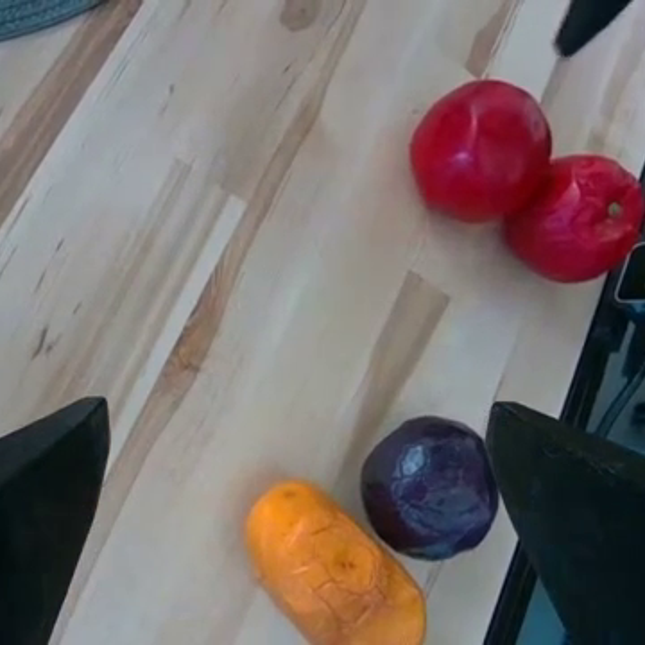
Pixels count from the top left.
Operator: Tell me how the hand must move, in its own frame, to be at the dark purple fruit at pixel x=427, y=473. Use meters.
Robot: right: 0.063 m, down: 0.090 m, forward: 0.118 m
